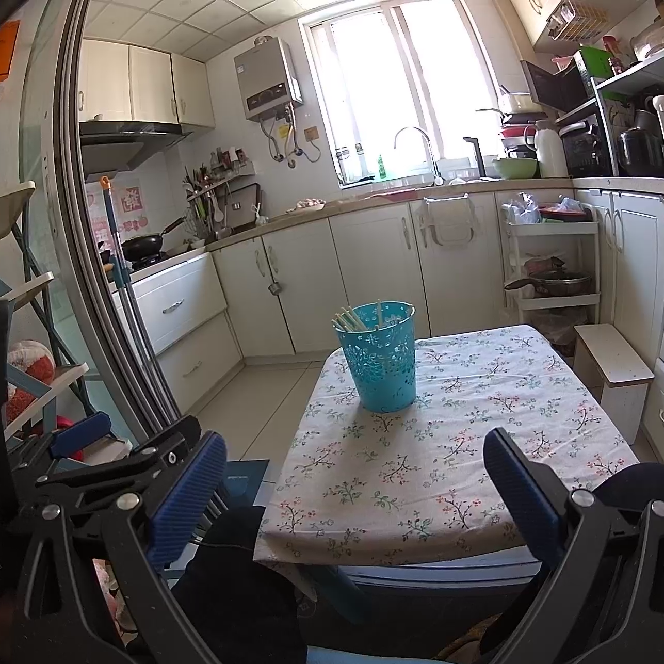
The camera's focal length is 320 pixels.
width across the teal perforated basket - 109 mm
the small stool depth from viewpoint - 625 mm
depth at the teal perforated basket - 473 mm
